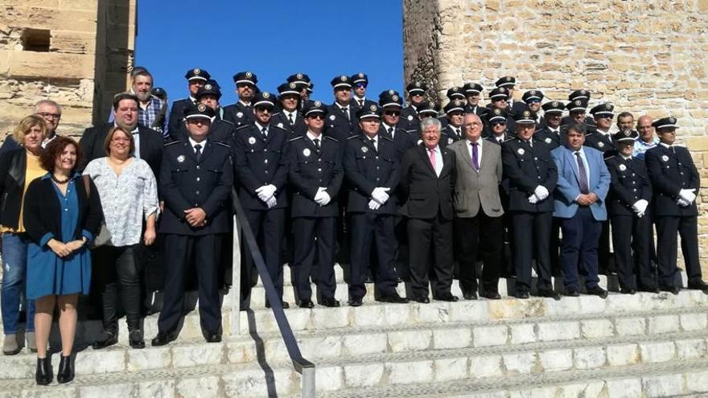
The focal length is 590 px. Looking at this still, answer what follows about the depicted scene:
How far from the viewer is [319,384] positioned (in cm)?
422

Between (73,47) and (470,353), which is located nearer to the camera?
(470,353)

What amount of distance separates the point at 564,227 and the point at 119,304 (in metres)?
4.22

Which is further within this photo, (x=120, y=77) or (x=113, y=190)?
(x=120, y=77)

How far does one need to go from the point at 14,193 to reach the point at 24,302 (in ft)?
3.28

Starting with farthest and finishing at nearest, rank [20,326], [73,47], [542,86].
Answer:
[542,86], [73,47], [20,326]

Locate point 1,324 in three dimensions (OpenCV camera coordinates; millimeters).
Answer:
(-2577, 917, 4309)

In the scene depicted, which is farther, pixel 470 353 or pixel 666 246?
pixel 666 246

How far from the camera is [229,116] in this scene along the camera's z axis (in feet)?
20.3

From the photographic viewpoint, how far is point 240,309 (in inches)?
189

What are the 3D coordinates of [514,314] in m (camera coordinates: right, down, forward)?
(1.50, 1.08, 5.52)

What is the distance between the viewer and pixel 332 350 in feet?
15.0

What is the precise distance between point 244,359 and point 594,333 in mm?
3134

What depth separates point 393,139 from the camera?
6164 millimetres

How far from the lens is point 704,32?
1055 cm

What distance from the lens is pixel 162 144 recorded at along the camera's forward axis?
489 centimetres

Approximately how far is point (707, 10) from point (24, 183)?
11.3m

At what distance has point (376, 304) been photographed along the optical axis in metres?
5.32

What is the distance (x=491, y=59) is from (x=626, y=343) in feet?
20.1

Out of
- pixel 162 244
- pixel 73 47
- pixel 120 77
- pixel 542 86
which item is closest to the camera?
pixel 162 244

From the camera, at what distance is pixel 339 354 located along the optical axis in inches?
181

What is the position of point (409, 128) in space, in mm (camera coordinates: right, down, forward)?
(638, -820, 6832)

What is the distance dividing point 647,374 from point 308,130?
11.7 feet
